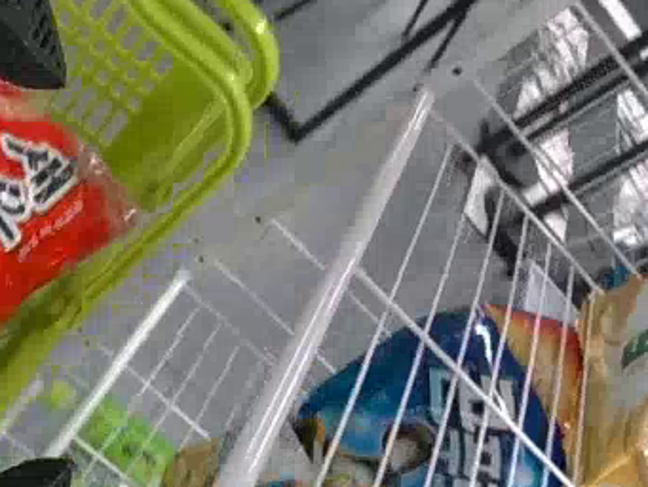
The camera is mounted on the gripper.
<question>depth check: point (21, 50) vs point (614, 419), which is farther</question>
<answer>Point (614, 419)</answer>
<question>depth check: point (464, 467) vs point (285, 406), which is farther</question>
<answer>Point (464, 467)</answer>
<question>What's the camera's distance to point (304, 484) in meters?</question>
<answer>0.438 m</answer>
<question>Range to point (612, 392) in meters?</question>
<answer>0.391 m</answer>
